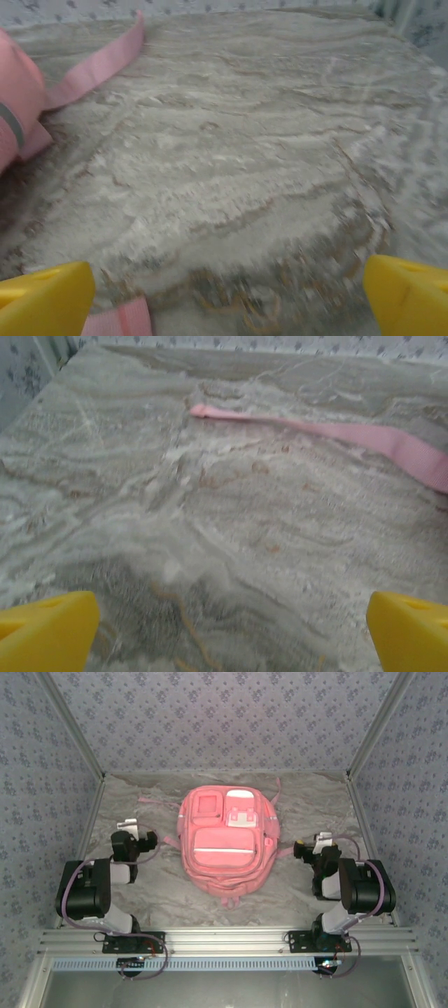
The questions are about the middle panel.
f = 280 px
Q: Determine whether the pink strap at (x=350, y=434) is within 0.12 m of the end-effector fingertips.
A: No
